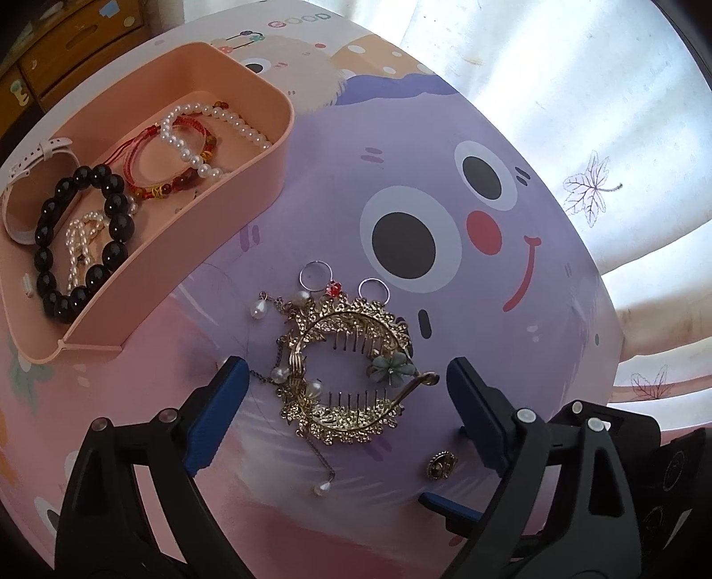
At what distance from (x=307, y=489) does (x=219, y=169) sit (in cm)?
17.6

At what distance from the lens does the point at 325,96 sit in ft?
0.57

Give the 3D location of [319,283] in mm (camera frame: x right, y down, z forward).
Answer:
(-15, 2, 139)

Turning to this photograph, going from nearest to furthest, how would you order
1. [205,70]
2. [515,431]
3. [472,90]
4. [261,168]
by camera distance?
[515,431] < [261,168] < [205,70] < [472,90]

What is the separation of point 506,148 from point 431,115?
87mm

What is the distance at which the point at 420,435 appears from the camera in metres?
0.13

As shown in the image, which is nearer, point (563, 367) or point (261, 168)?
point (261, 168)

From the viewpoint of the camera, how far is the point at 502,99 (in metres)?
0.20

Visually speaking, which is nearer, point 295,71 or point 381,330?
point 381,330

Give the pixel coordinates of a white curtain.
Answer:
[579,112]

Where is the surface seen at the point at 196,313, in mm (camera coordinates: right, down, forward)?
(-75, 17, 120)

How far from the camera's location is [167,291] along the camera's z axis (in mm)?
114

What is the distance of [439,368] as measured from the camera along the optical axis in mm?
144

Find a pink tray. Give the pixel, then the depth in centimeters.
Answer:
[267, 178], 11.6 centimeters

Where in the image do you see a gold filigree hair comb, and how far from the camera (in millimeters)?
(342, 379), 130 millimeters

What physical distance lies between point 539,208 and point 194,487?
0.29 meters

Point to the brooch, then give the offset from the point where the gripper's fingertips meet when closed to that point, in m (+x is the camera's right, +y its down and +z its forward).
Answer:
(440,464), offset (0.053, 0.073, -0.004)

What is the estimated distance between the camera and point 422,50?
209 millimetres

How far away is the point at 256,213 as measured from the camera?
13.5 centimetres

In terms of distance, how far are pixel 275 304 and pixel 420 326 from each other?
0.08 m

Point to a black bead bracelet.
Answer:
(44, 259)

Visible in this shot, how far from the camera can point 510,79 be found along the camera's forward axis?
0.582 ft
